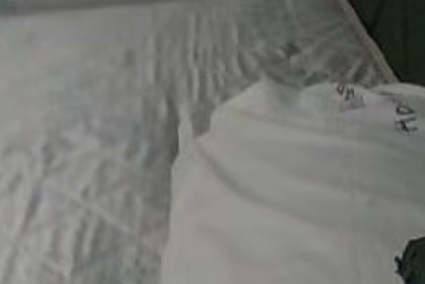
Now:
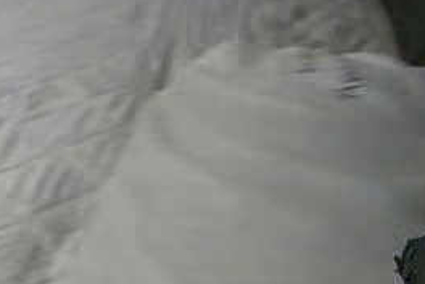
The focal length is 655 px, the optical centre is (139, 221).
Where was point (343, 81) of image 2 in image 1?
[397, 114]
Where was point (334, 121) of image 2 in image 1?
[400, 155]
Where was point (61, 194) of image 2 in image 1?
[100, 248]
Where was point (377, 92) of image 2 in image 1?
out of view
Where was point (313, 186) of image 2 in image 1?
[405, 222]
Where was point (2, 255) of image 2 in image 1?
out of view
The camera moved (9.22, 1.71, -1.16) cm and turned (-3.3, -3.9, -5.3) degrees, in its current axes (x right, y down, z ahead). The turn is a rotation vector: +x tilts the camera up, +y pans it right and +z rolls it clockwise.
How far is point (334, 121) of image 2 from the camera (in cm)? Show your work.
Same point in image 1: (400, 155)
Lens distortion: small
With the camera's turn undone = (400, 155) rotated by (3.3, 3.9, 5.3) degrees = (462, 142)
Disparity in x = 462 − 334 = 128 px
Pixels from centre = 462 − 139 = 323 px
Depth = (focal length × move right − pixels from centre × move ahead) / disparity = (655 × 9.22 − 323 × (-1.16)) / 128 = (6039.1 − (-374.68)) / 128 = 6413.78 / 128 = 50.1 cm
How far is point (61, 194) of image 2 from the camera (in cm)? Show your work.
Same point in image 1: (100, 248)
Lens distortion: small
With the camera's turn undone = (100, 248) rotated by (3.3, 3.9, 5.3) degrees = (144, 209)
Disparity in x = 144 − 61 = 83 px
Pixels from centre = 144 − 139 = 5 px
Depth = (focal length × move right − pixels from centre × move ahead) / disparity = (655 × 9.22 − 5 × (-1.16)) / 83 = (6039.1 − (-5.8)) / 83 = 6044.9 / 83 = 72.8 cm
